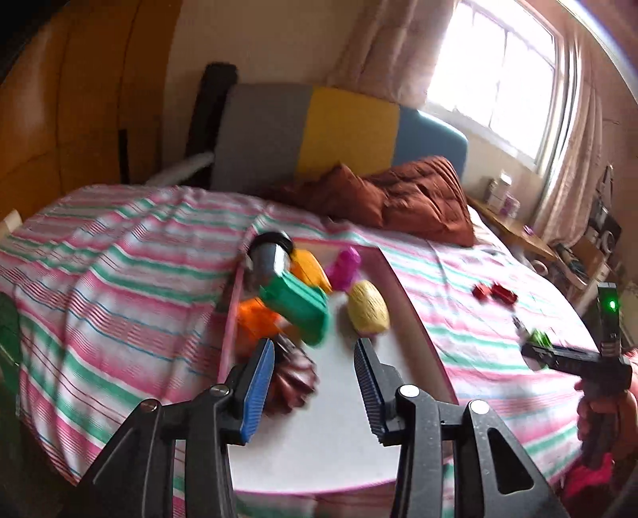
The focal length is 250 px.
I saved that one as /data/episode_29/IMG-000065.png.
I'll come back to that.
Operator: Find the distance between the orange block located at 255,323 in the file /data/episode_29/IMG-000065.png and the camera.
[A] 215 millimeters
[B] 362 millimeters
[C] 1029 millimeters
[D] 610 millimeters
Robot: A
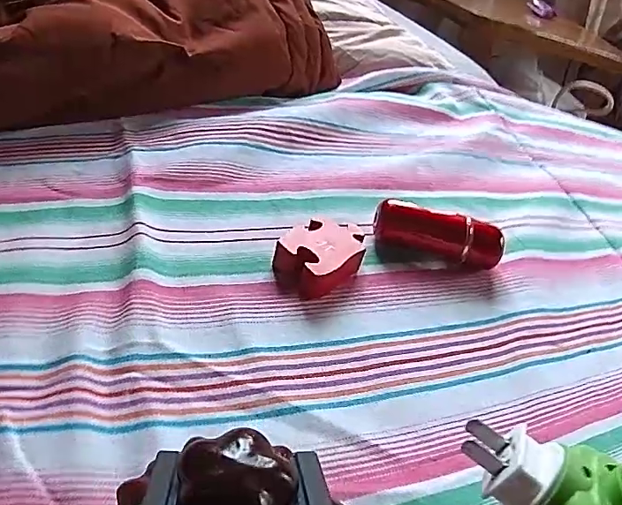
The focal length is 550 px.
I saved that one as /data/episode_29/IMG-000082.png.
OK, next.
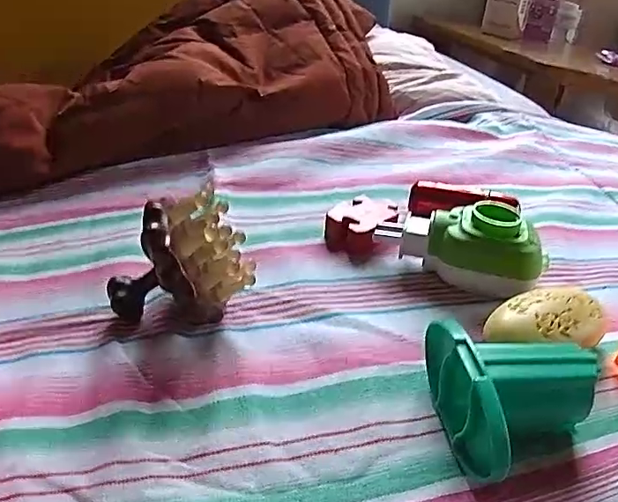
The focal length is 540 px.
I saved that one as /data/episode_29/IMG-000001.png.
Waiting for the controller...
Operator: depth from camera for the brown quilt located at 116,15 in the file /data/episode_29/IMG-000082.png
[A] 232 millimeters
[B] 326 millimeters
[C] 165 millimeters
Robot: B
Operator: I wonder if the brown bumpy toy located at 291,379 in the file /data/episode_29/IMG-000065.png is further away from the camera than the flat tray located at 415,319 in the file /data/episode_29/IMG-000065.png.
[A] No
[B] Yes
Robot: A
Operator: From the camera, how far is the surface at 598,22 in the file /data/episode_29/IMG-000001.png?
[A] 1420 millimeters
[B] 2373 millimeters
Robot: A
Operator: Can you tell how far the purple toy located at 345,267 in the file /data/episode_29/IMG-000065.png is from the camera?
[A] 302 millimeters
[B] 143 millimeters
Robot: A
